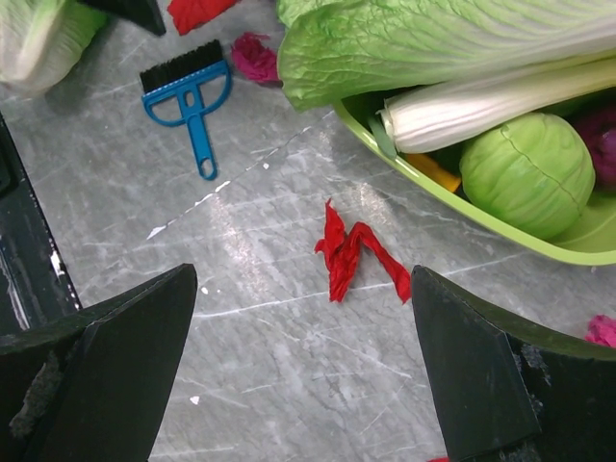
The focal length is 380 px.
<question>Of the blue brush at (176, 79) or the red scrap at (341, 249), which one would someone be wrong to call the one on the left in this photo?</question>
<answer>The red scrap.</answer>
<question>Suppose the arm on whichever side of the frame is closer handles the blue brush at (176, 79). Is that the right-side arm?</question>
<answer>No.</answer>
<question>In a 1x2 grid whose cells are indexed by decreasing x, which cell contains the green tray at (589, 243), column 0 or column 1?</question>
<answer>Column 0.</answer>
